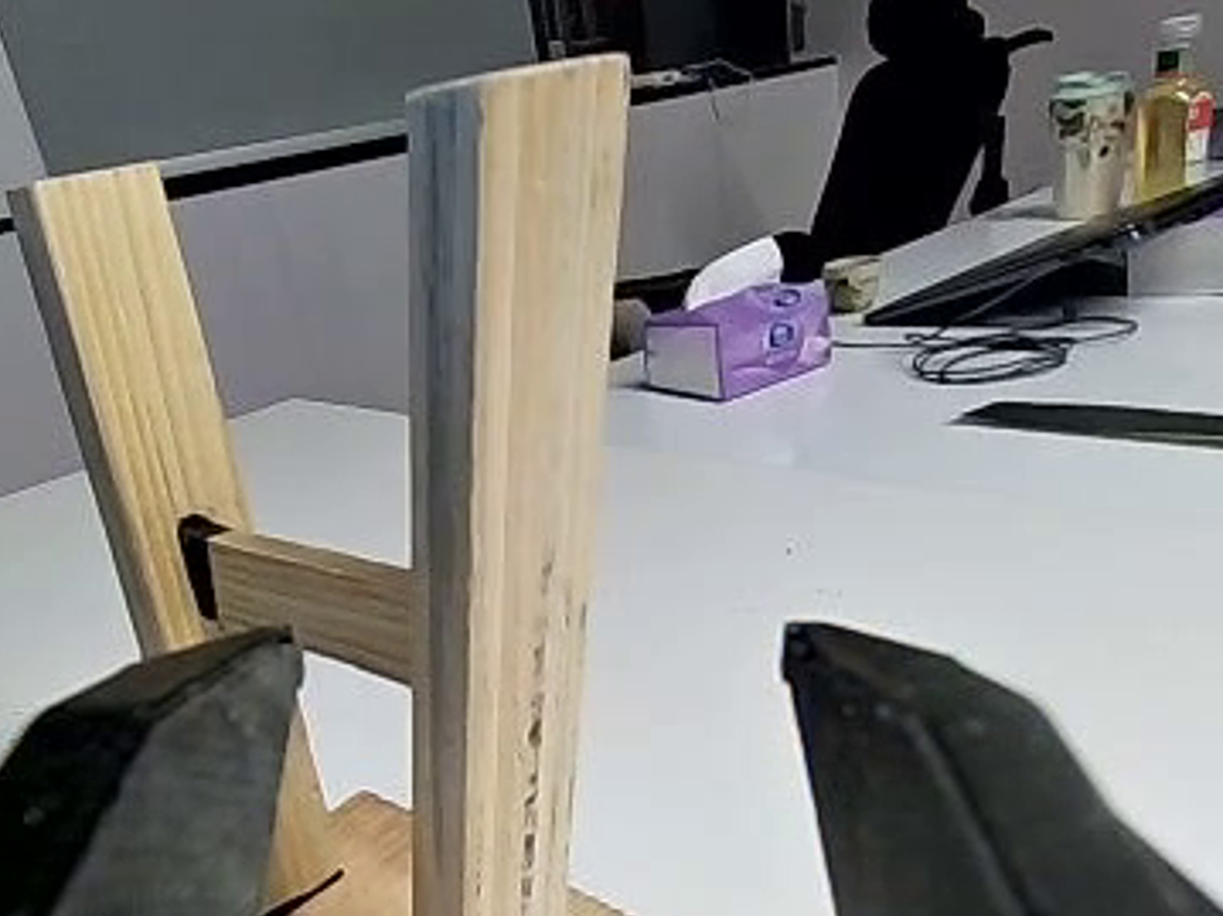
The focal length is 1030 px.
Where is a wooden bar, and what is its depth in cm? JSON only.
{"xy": [516, 158], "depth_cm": 15.4}
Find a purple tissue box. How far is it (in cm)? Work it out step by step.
Location: (720, 349)
Opposite edges: (644, 372), (830, 316)
Span in pixels = sqrt((830 - 644)^2 + (372 - 316)^2) = 194 px
Actual span: about 14.7 cm
Depth = focal length * actual span / span in pixels = 1030 * 14.7 / 194 = 78.0 cm
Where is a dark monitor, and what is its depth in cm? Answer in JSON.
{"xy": [1010, 280], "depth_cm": 79.6}
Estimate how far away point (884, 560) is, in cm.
49.3
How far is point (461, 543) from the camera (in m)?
0.180
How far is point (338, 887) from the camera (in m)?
0.313
